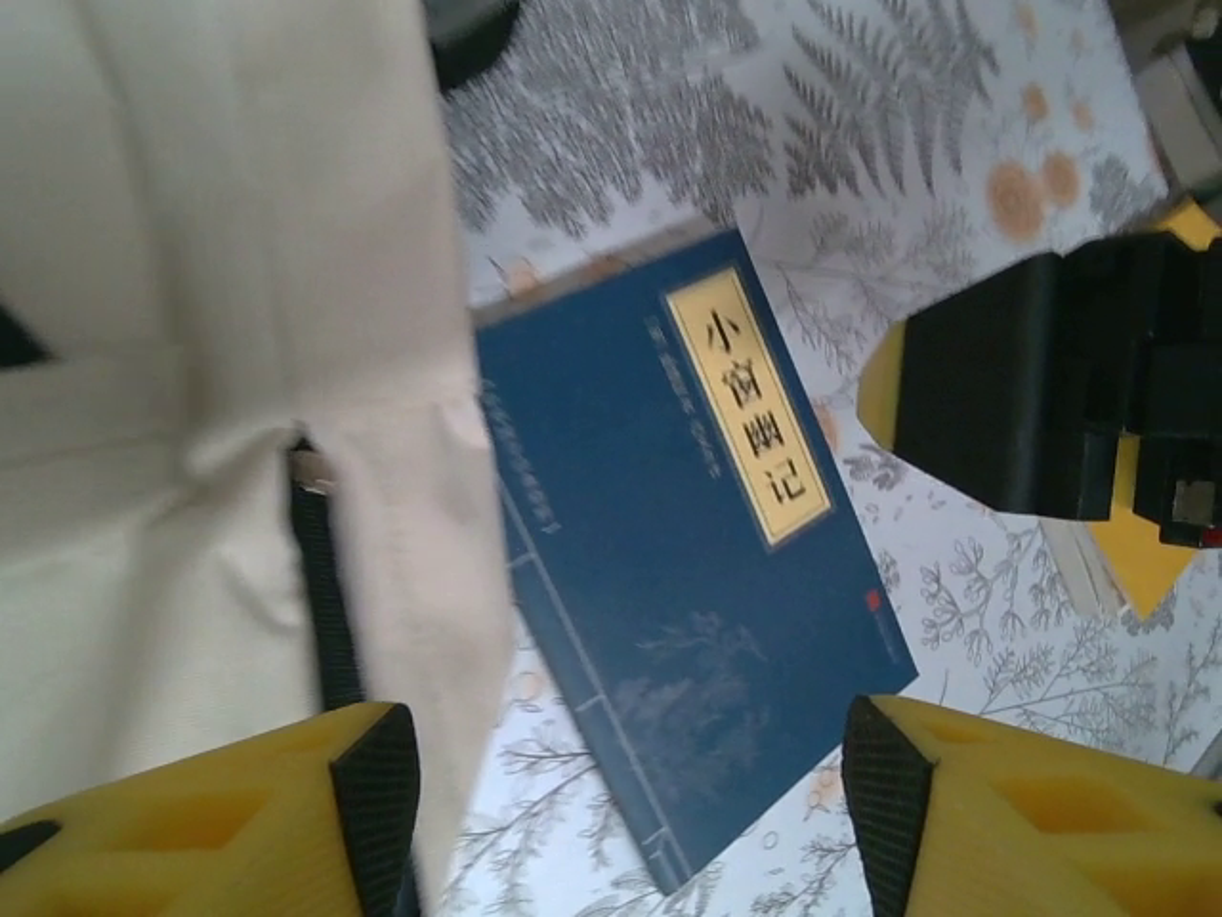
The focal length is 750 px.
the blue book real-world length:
18cm
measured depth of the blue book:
24cm
